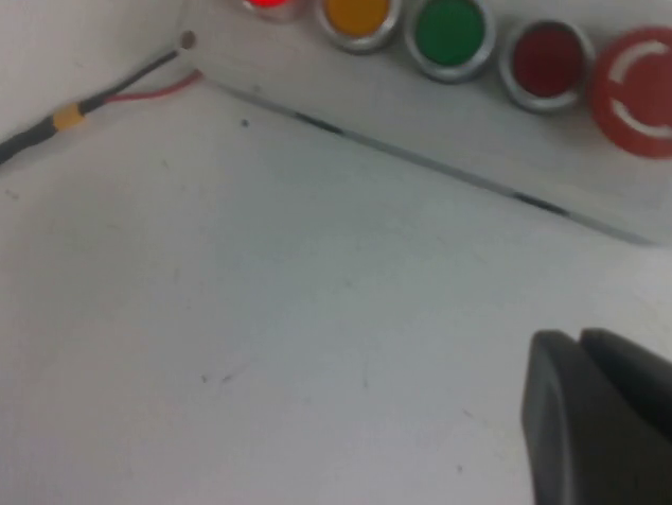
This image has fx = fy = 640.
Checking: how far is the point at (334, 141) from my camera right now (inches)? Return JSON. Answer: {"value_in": 12.1}
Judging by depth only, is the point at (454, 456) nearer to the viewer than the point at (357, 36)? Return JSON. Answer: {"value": false}
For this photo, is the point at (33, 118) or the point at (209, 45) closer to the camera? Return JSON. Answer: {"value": "point at (209, 45)"}
